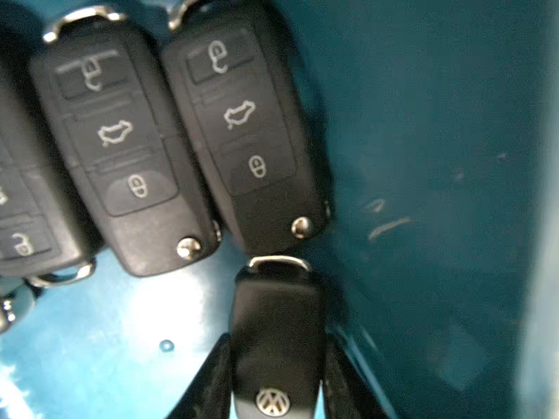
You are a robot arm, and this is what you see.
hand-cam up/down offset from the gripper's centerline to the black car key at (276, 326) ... 1.9 centimetres up
